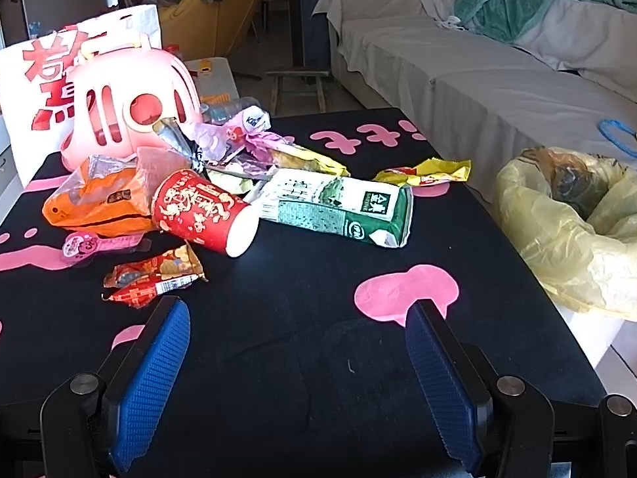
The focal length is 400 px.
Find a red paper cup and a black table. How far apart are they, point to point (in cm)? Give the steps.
Red paper cup: pixel (205, 211), depth ≈ 35.3 cm
Black table: pixel (295, 371), depth ≈ 27.0 cm
Difference in the image plane ≈ 13.7 cm
Depth difference = 35.3 − 27.0 = 8.3 cm
Distance = √(difference in the image plane² + depth difference²) = √(13.7² + 8.3²) = 16.0 cm
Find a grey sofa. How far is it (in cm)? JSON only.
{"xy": [492, 82], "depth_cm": 104.2}
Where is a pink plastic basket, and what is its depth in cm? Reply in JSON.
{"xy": [128, 108], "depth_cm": 46.7}
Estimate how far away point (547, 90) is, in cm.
95.7
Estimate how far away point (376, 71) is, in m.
1.659
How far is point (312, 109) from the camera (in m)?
2.040
